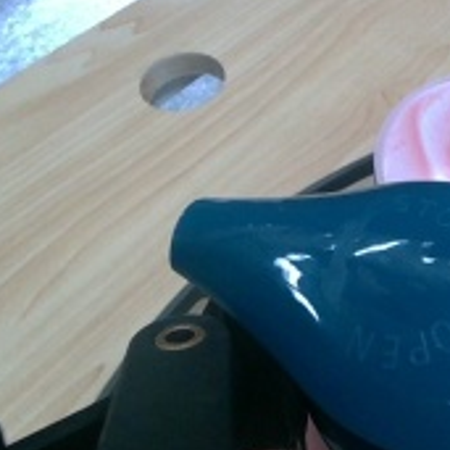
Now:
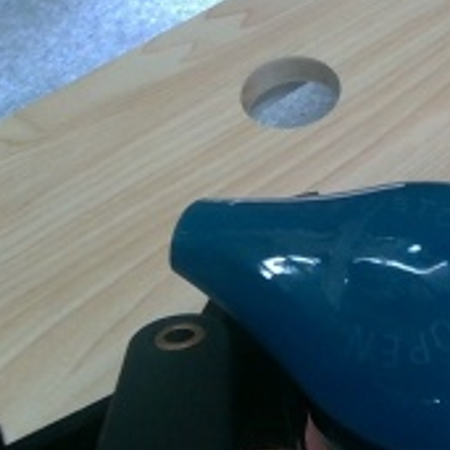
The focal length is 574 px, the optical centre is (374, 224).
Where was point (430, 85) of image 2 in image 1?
[300, 63]
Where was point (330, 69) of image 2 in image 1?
[215, 60]
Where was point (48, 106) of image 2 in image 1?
out of view
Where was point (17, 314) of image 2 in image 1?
out of view
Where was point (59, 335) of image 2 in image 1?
[5, 293]
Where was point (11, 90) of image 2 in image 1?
out of view
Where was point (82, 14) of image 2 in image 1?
out of view
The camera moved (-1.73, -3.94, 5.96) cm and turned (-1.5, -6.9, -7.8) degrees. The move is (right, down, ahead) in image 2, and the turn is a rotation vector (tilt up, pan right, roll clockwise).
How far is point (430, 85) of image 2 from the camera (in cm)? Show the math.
In image 1: (300, 63)
Lens distortion: small
Corrected for the turn = (300, 63) rotated by (1.5, 6.9, 7.8) degrees = (393, 44)
Parallax in y = 44 − 85 = -41 px
Pixels from centre = 44 − 224 = -180 px
Depth = (focal length × move down − pixels from centre × move ahead) / parallax = (574 × (-3.94) − (-180) × 5.96) / (-41) = (-2261.56 − (-1072.8)) / (-41) = -1188.76 / (-41) = 29.0 cm
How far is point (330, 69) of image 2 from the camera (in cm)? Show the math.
In image 1: (215, 60)
Lens distortion: small
Corrected for the turn = (215, 60) rotated by (1.5, 6.9, 7.8) degrees = (310, 32)
Parallax in y = 32 − 69 = -37 px
Pixels from centre = 32 − 224 = -192 px
Depth = (focal length × move down − pixels from centre × move ahead) / parallax = (574 × (-3.94) − (-192) × 5.96) / (-37) = (-2261.56 − (-1144.32)) / (-37) = -1117.24 / (-37) = 30.2 cm
